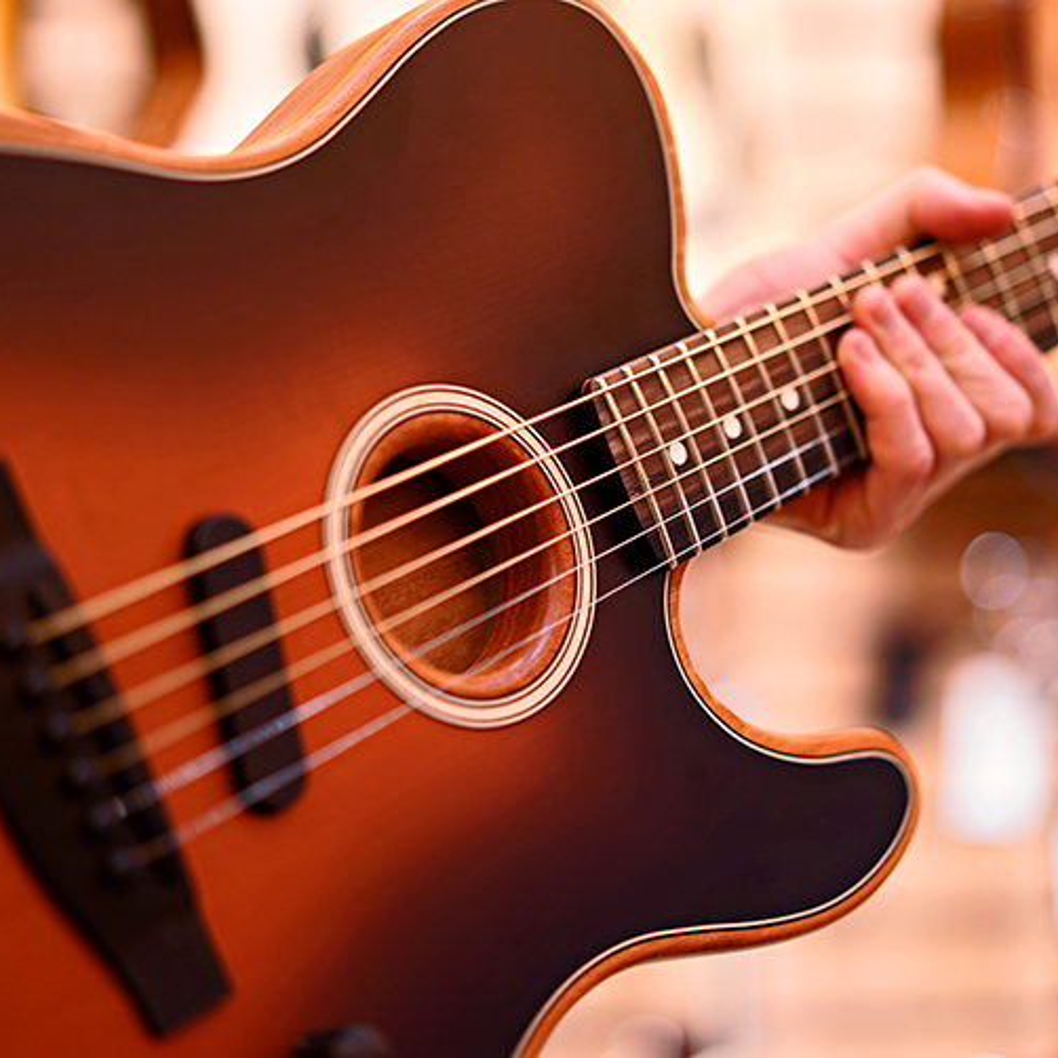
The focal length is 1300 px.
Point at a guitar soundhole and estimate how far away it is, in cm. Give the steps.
Position in the image: (460, 555)
Edge pixels: (405, 390), (511, 719)
Size in pixels = sqrt((511 - 405)^2 + (719 - 390)^2) = 346 px
Real size ≈ 11.2 cm
Distance from the camera = focal length * real size / size in pixels = 1300 * 11.2 / 346 = 42.1 cm
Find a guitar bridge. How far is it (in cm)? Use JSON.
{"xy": [62, 755], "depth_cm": 32.6}
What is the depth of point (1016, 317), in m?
0.564
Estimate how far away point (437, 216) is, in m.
0.415
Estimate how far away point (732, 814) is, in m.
0.448
